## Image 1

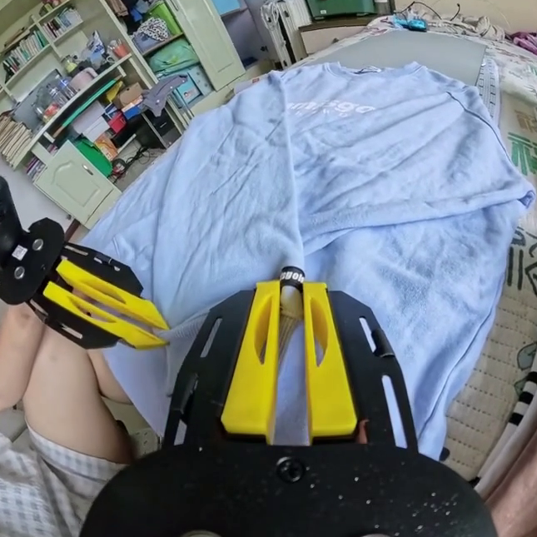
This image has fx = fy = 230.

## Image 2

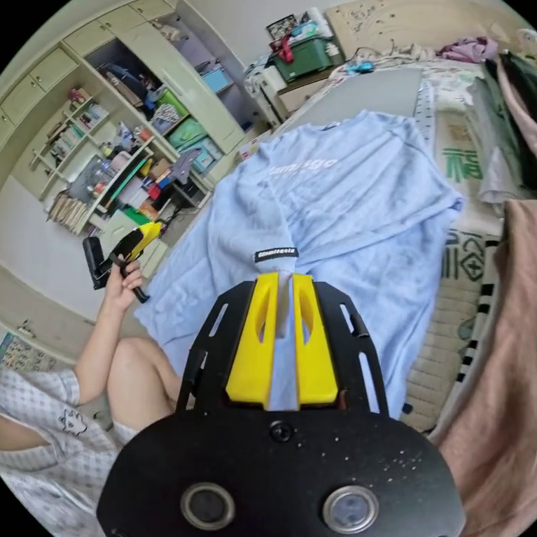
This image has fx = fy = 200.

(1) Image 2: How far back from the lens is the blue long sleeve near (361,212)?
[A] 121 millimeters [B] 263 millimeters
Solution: [B]
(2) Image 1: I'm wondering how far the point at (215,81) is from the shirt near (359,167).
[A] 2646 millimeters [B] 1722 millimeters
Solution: [A]
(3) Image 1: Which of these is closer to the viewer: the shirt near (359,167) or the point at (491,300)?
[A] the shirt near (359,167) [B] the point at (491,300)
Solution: [B]
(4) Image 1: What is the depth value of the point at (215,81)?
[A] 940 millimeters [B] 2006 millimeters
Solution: [B]
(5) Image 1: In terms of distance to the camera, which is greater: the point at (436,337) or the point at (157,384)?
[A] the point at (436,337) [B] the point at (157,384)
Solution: [B]
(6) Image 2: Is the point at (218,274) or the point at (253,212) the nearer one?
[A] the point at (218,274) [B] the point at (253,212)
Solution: [A]
